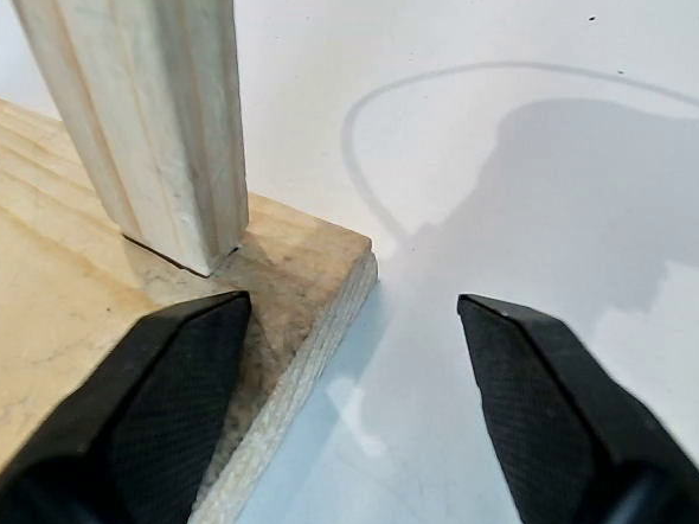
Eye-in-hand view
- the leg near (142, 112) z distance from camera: 7.8 centimeters
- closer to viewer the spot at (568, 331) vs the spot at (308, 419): the spot at (568, 331)
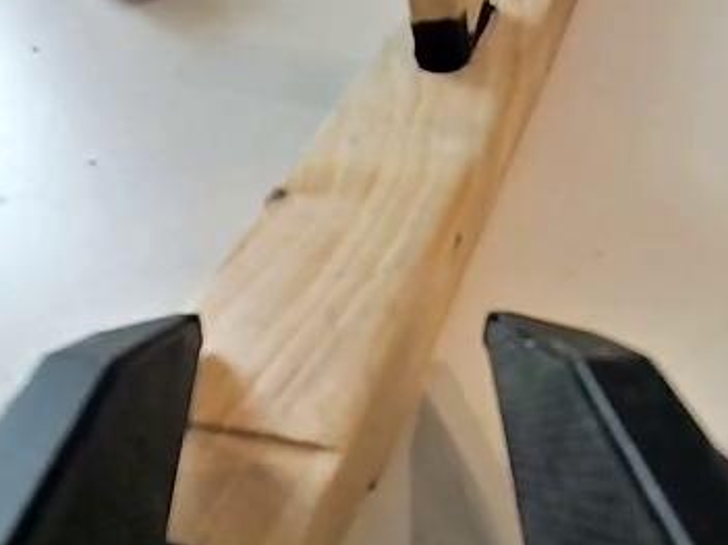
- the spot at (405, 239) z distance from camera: 12.1 centimeters
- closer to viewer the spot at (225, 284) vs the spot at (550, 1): the spot at (225, 284)
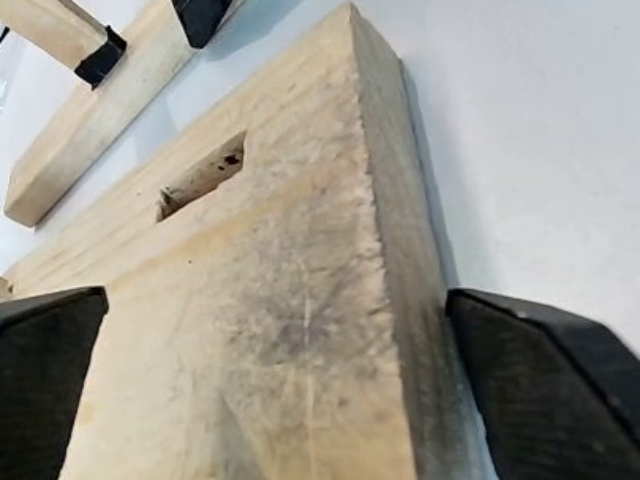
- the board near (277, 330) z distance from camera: 9.1 centimeters
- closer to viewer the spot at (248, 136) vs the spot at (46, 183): the spot at (248, 136)
